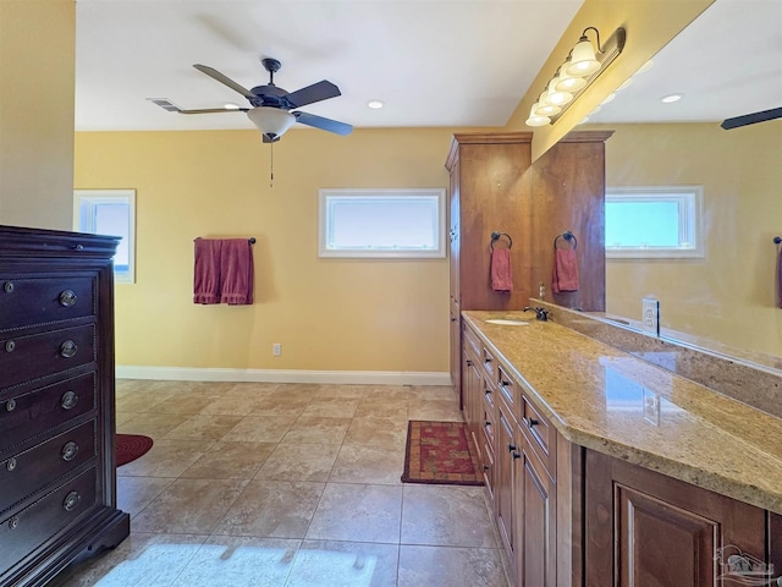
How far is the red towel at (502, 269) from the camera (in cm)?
275.2
